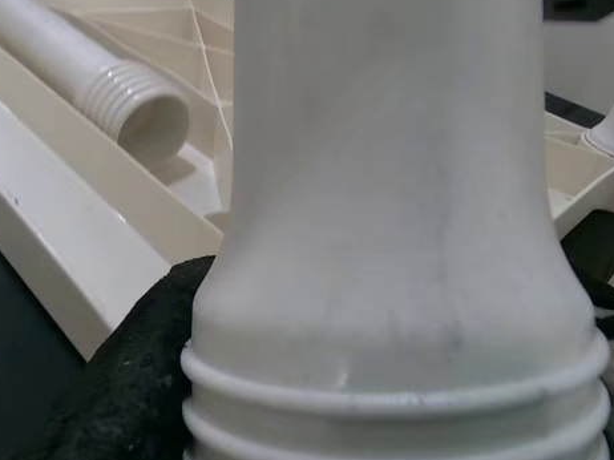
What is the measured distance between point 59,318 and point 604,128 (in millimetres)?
342

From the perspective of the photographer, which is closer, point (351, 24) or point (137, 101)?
point (351, 24)

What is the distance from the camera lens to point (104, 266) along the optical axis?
0.618ft

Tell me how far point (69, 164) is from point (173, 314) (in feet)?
0.62

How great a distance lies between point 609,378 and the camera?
0.06 metres

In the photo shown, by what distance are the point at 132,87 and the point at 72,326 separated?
4.16 inches

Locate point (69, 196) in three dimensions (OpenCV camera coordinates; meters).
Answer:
(-0.094, -0.013, 0.216)

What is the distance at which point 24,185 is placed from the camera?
0.21 m

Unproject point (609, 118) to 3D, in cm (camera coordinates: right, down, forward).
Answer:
(20.2, -7.4, 35.1)

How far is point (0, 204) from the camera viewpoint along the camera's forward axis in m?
0.21

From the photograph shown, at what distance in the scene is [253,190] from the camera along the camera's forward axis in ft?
0.20

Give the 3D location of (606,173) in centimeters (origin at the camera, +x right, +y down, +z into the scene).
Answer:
(18.7, -3.5, 32.9)

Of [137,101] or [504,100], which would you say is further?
[137,101]

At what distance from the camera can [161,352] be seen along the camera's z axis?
0.06 m

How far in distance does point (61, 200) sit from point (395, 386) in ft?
0.64

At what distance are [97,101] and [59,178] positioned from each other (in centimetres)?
3.6

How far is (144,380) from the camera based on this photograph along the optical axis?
61mm

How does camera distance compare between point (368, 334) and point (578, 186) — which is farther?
point (578, 186)

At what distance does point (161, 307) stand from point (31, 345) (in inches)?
5.93

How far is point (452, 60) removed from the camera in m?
0.05

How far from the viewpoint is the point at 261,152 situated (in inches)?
2.39

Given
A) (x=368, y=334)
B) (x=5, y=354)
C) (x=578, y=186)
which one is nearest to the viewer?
(x=368, y=334)

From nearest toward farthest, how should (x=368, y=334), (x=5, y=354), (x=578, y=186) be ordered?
(x=368, y=334) < (x=5, y=354) < (x=578, y=186)
